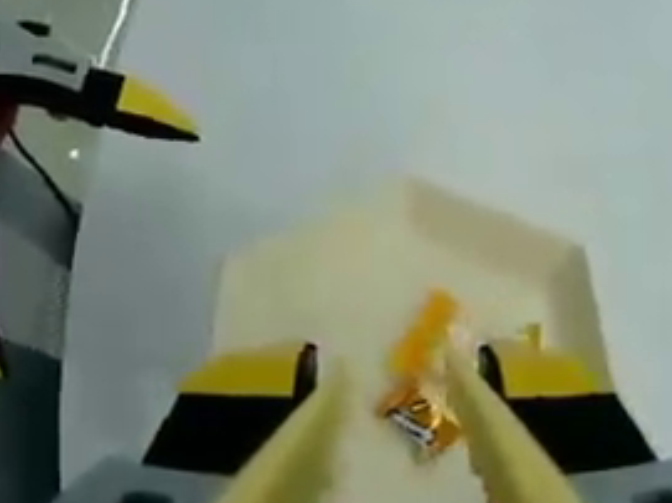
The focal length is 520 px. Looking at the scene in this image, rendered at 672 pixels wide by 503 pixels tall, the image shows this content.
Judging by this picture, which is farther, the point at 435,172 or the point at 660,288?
the point at 435,172

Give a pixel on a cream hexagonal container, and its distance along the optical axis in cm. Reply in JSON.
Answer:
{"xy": [484, 241], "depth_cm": 29.4}

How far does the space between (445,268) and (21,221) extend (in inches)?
11.72

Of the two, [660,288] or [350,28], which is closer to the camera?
[660,288]

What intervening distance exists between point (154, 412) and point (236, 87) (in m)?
0.258

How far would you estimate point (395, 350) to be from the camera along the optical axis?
27.6 centimetres

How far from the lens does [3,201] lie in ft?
1.060

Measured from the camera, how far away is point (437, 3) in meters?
0.433

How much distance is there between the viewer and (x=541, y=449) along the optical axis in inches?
2.89

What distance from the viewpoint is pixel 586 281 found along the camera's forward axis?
25.5 centimetres

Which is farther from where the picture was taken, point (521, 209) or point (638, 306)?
point (521, 209)

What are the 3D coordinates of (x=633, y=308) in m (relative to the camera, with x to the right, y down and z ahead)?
(0.172, 0.043, 0.275)

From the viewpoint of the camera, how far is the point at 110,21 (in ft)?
6.441

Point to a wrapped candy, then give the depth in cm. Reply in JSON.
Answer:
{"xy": [412, 424], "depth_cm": 25.3}

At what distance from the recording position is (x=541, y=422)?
7.9 centimetres

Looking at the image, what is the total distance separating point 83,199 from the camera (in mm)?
363

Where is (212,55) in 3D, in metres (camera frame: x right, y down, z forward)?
(-0.113, -0.166, 0.428)

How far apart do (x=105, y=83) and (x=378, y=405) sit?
0.221 meters

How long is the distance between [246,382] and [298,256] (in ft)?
0.687
